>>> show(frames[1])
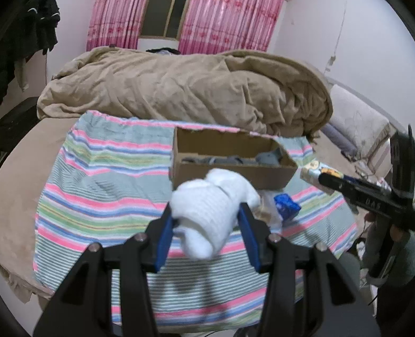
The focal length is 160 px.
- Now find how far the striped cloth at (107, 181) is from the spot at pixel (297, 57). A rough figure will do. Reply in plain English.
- My estimate is 279 centimetres.
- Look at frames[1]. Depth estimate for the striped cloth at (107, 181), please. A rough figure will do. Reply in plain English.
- It's roughly 26 centimetres from the lens.
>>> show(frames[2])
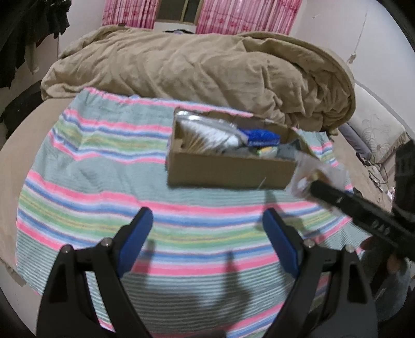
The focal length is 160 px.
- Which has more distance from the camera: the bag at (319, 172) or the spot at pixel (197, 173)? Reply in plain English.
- The spot at pixel (197, 173) is the more distant one.
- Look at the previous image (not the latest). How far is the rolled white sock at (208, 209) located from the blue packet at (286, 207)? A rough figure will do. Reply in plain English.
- 24 centimetres
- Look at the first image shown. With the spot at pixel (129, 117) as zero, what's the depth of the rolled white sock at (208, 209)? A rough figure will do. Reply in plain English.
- That's about -34 centimetres.
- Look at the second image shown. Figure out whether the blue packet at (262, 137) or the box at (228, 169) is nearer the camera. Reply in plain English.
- That's the box.
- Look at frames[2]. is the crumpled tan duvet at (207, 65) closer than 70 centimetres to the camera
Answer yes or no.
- Yes.
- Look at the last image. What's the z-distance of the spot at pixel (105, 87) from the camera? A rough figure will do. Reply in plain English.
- I'd say 35 centimetres.
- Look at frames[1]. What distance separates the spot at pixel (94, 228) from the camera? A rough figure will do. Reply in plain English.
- It's about 20 centimetres away.
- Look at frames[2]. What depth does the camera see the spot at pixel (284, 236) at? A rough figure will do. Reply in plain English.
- Depth: 8 centimetres.
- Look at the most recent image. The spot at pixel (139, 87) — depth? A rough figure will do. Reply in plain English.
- It's 37 centimetres away.
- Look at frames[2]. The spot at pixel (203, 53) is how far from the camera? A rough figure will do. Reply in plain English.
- Around 39 centimetres.
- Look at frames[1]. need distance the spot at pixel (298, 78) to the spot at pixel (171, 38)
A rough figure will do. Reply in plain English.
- Close to 258 centimetres.
